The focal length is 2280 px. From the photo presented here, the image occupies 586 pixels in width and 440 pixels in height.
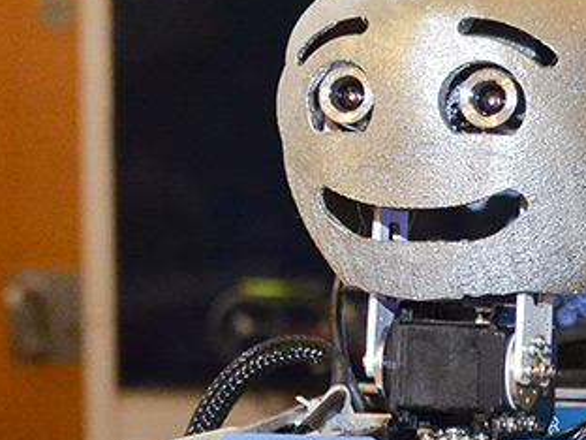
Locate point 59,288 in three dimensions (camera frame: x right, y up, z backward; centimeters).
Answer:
(-34, -10, -330)

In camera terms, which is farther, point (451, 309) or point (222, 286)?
point (222, 286)

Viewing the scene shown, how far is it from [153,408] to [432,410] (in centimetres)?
198

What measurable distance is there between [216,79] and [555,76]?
1888mm

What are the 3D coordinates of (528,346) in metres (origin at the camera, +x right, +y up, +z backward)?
(0.13, -0.07, -1.28)

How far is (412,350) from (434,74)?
0.16m

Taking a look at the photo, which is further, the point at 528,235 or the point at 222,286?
the point at 222,286

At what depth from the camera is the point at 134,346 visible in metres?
3.22

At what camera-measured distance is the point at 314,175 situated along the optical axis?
4.12ft

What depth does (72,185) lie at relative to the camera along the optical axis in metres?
3.27

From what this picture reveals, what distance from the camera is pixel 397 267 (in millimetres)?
1248

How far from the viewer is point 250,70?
306 centimetres

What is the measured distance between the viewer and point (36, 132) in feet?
10.7

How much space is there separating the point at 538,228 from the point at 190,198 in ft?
6.32

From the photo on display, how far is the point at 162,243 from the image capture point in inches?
125

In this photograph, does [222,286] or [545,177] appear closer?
[545,177]

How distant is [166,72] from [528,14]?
6.30 ft

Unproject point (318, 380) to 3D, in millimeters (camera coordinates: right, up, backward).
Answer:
(34, -219, -3131)

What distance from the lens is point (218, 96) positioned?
3086 millimetres

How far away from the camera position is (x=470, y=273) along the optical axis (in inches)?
48.7

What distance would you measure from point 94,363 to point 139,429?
117 millimetres
